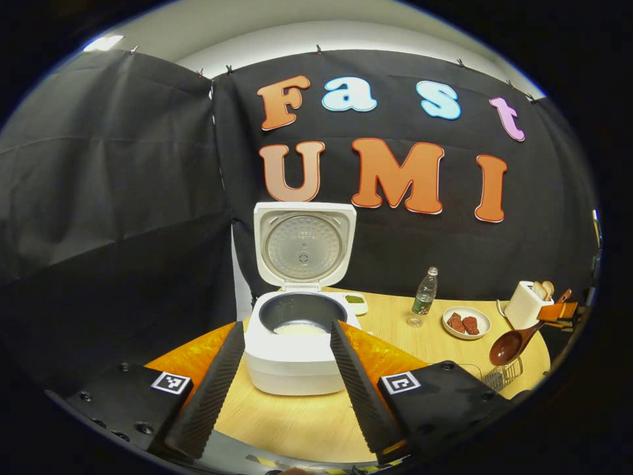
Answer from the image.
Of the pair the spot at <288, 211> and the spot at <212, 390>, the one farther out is the spot at <288, 211>.
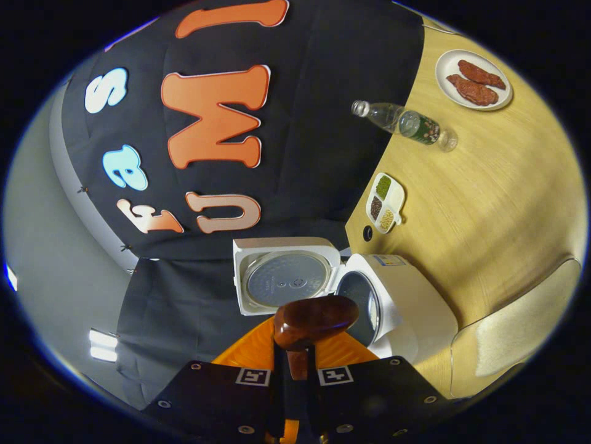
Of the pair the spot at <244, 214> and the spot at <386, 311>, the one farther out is the spot at <244, 214>.
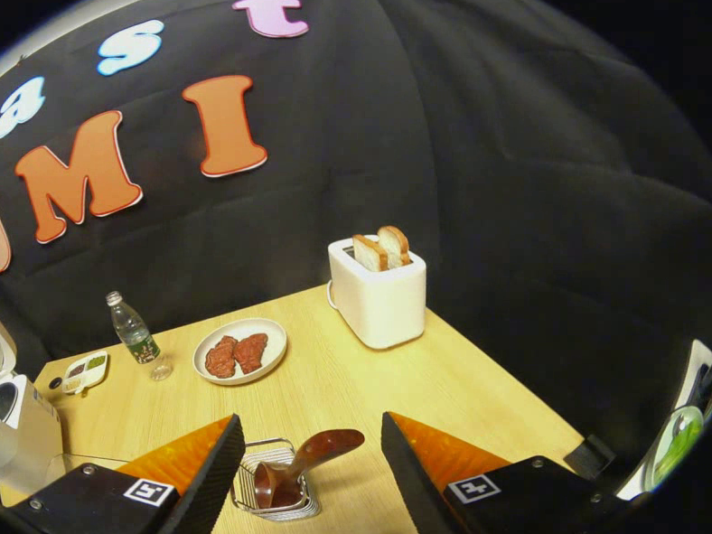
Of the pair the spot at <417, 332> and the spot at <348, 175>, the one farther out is the spot at <348, 175>.
